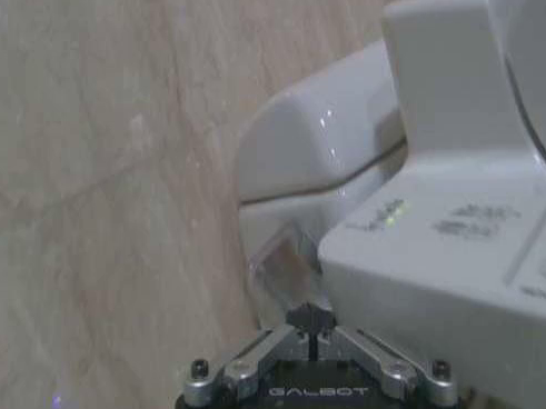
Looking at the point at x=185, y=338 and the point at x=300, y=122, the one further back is the point at x=185, y=338.
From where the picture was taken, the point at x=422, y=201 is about 21 cm away.
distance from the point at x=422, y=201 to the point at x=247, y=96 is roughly 26 cm
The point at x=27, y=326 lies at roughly 30 cm from the camera.
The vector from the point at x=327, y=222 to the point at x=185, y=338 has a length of 17 cm.
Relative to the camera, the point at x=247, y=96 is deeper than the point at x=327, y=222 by 16 cm.
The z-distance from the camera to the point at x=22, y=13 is 33 cm.
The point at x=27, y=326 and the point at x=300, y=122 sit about 25 cm from each other.
